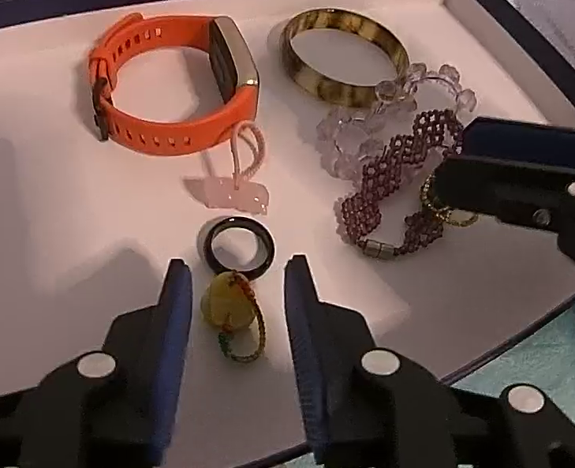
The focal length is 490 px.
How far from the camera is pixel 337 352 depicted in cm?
9.0

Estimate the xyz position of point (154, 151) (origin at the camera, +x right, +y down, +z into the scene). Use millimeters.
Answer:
(-47, -28, 163)

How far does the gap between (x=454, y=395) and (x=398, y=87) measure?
0.143 meters

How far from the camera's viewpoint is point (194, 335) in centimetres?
13.8

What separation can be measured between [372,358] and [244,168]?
102mm

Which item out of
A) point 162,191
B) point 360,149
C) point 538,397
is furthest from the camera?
point 360,149

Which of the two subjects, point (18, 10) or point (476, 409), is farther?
point (18, 10)

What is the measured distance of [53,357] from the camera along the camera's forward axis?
0.125 m

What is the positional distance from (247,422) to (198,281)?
0.150 feet

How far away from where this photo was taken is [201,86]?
0.187m

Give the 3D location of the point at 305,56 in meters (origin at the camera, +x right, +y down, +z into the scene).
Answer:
(0.009, -0.080, 0.210)

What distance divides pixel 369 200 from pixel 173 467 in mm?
110

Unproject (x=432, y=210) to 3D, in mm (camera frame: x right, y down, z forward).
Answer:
(53, -7, 172)

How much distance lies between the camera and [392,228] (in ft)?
0.558

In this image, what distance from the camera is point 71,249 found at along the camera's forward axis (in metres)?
0.143

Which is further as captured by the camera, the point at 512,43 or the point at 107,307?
the point at 512,43

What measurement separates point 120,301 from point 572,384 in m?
0.160

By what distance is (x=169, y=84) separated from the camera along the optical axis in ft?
0.606

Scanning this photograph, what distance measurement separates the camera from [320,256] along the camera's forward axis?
0.525 ft

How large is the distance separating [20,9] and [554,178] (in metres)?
0.206

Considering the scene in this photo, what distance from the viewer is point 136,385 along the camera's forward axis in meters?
0.080

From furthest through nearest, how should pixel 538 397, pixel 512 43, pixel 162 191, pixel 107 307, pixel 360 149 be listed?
pixel 512 43
pixel 360 149
pixel 162 191
pixel 107 307
pixel 538 397

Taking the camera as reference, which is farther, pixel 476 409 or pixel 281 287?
pixel 281 287
